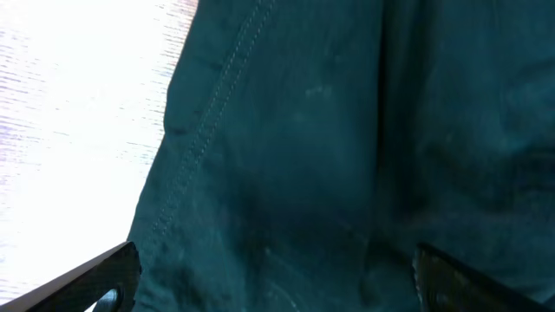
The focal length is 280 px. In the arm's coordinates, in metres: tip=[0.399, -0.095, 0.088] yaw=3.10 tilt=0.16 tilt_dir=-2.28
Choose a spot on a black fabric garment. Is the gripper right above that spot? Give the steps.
Black fabric garment: at (357, 146)
Going straight down, the gripper lands at: (263, 162)
Offset right in the image ≈ 0.062 m
Offset up in the image ≈ 0.011 m
Image right, in the arm's axes = (cos(yaw), sin(yaw)) = (cos(3.10), sin(3.10)) = (-0.999, 0.042)
Image up, in the arm's axes = (-sin(yaw), cos(yaw)) = (-0.042, -0.999)
Move = offset right × image right + offset up × image up = 0.062 × (-0.999, 0.042) + 0.011 × (-0.042, -0.999) = (-0.062, -0.008) m
New position = tip + move = (0.399, -0.095) + (-0.062, -0.008) = (0.337, -0.103) m
Length of the move = √((-0.062)² + (-0.008)²) = 0.063 m
Lined up (within 0.02 m)? 0.063 ≥ 0.02, so no
